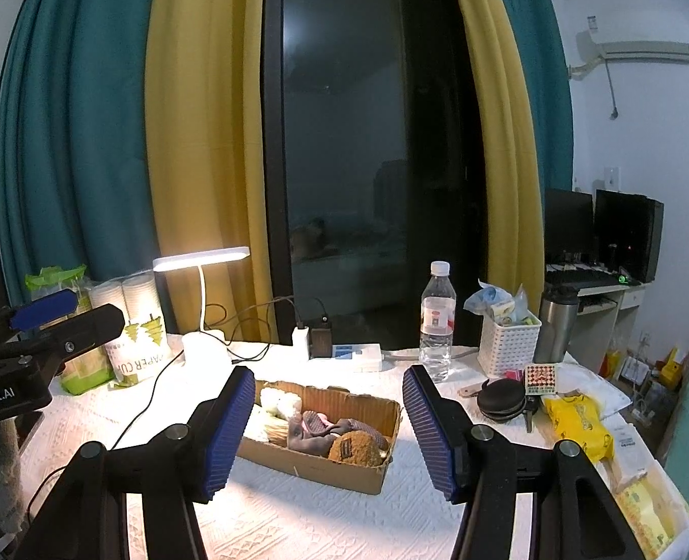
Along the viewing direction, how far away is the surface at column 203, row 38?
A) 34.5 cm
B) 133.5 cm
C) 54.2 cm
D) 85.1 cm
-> C) 54.2 cm
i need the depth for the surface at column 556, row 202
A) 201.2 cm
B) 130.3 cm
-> B) 130.3 cm
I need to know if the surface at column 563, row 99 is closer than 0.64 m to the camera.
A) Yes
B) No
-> B) No
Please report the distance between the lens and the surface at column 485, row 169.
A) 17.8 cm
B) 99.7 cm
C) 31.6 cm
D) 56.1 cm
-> B) 99.7 cm
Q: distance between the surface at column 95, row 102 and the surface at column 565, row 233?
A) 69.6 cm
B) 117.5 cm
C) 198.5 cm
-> C) 198.5 cm
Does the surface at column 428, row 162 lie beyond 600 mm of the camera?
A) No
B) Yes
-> B) Yes
